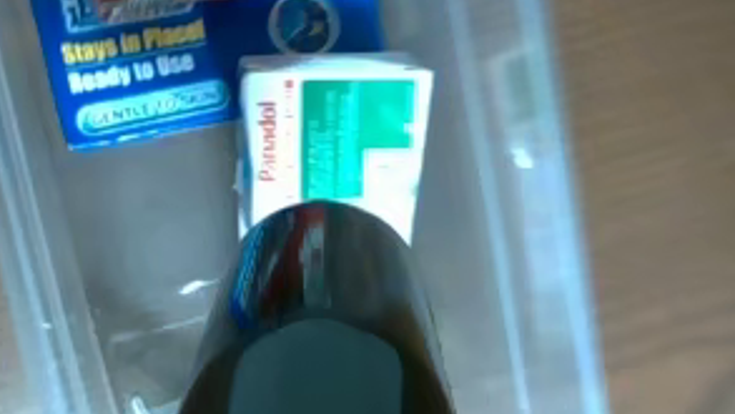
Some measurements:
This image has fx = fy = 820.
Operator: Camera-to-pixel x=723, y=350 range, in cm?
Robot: Roughly 33.7 cm
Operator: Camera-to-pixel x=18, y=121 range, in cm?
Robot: Roughly 25.5 cm
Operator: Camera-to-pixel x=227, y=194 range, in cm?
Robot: Roughly 27.5 cm
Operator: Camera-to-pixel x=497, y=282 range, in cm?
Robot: Roughly 30.7 cm
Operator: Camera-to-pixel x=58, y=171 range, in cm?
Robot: Roughly 25.9 cm
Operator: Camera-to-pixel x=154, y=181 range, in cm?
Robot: Roughly 26.8 cm
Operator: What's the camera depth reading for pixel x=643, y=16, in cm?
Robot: Roughly 32.1 cm
